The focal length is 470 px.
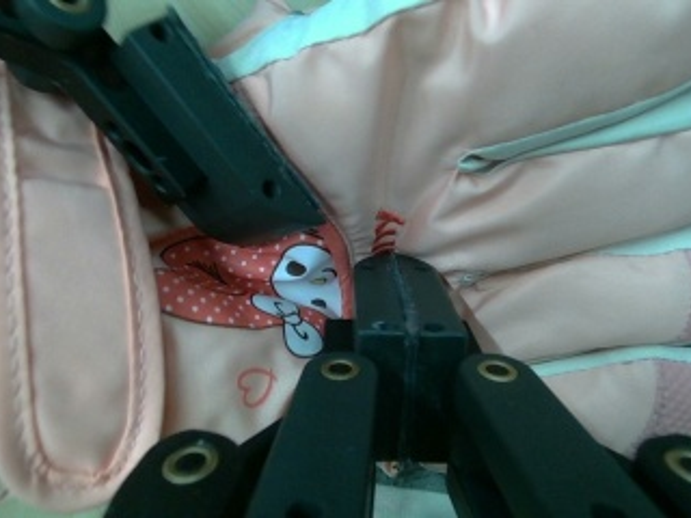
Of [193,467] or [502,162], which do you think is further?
[502,162]

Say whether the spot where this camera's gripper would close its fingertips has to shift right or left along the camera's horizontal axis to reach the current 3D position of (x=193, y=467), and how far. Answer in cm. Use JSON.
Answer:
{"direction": "left", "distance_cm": 2.6}

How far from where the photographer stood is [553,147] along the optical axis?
3.70 inches

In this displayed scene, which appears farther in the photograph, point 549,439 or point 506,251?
point 506,251

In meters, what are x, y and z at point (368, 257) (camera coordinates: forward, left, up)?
(0.110, -0.005, 0.000)

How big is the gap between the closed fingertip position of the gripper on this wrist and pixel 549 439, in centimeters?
6.4

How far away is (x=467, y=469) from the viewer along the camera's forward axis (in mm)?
67

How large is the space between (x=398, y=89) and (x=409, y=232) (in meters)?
0.032

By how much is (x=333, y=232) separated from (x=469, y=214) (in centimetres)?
3.6

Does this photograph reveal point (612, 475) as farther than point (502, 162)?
No

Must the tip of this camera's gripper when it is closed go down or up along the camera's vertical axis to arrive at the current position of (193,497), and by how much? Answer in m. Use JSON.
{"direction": "down", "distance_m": 0.018}

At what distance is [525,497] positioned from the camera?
0.152 feet

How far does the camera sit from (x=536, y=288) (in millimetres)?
103

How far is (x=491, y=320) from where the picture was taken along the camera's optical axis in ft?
0.342

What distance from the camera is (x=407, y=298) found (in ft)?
0.291

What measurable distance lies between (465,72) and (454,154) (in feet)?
0.065

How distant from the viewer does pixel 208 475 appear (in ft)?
0.166

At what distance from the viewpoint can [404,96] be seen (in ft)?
0.348

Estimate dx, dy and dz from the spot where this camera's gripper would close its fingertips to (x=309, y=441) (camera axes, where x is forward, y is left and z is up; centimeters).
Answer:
(-6.1, 1.2, -1.4)

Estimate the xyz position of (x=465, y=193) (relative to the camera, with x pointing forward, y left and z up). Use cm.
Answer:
(9.9, -2.5, 1.4)

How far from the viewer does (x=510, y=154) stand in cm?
9.5

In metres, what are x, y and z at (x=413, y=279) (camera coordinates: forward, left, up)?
(0.096, -0.014, -0.004)

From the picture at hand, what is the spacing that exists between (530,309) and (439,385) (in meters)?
0.039

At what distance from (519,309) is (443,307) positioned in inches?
1.10
